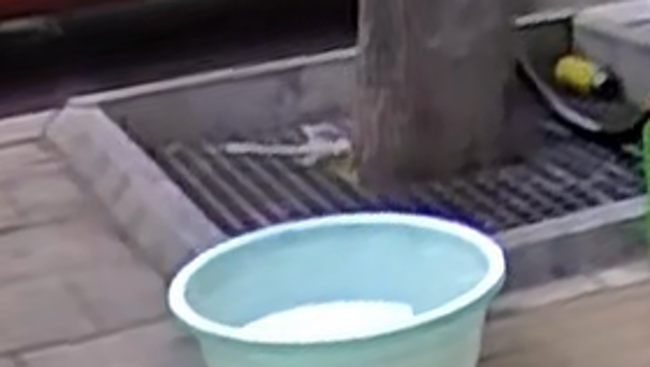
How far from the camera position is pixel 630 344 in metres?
1.809

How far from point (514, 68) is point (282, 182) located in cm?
42.7

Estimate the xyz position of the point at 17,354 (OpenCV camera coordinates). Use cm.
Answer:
(-37.7, 20.9, 195.1)

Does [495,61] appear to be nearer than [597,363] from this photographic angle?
No

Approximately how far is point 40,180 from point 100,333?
1.930ft

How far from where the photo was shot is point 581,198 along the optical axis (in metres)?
2.400

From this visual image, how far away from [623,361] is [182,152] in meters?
1.177

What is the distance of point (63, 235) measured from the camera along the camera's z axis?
229.7cm

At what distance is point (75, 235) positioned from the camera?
7.529 feet

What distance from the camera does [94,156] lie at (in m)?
2.493

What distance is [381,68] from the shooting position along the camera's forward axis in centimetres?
255.5

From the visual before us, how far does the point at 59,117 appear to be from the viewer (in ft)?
8.898

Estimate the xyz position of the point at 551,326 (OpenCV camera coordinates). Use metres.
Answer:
(0.266, 0.168, 1.904)

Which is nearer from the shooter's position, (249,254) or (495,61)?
(249,254)

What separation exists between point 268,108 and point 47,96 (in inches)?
17.40

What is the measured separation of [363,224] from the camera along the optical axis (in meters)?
1.804

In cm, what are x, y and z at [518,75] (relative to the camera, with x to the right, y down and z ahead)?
(31.7, -17.7, 266.3)

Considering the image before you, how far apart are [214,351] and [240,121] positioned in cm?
123.9

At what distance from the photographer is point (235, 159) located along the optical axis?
102.46 inches

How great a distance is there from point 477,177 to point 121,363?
80.9 centimetres
